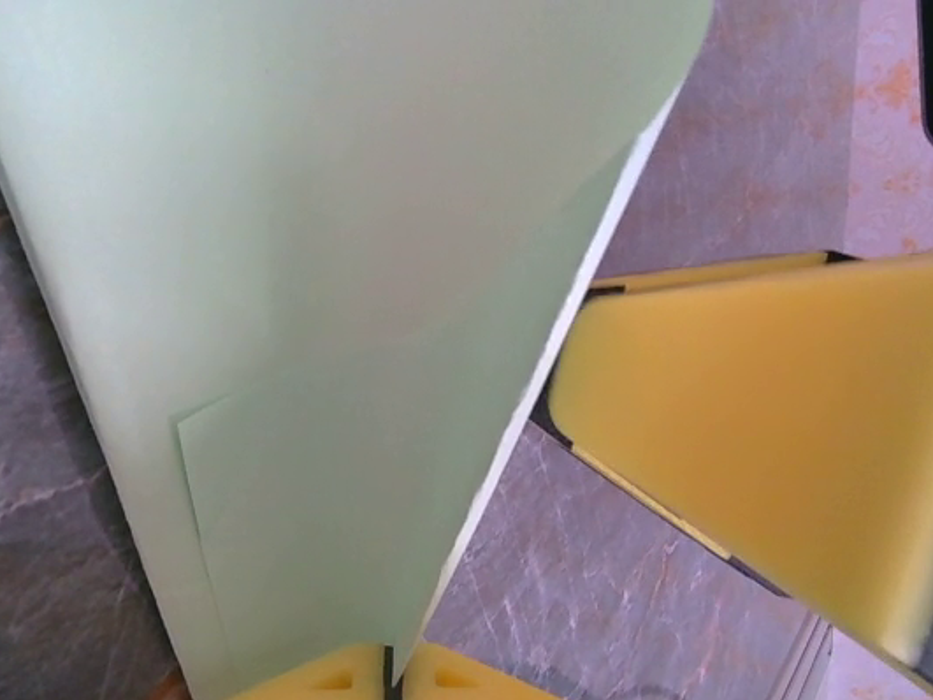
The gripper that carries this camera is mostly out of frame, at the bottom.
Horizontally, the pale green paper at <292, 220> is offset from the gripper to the left.
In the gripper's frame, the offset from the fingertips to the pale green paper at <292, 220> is 1.2 cm to the left, 5.8 cm up and 1.4 cm forward.
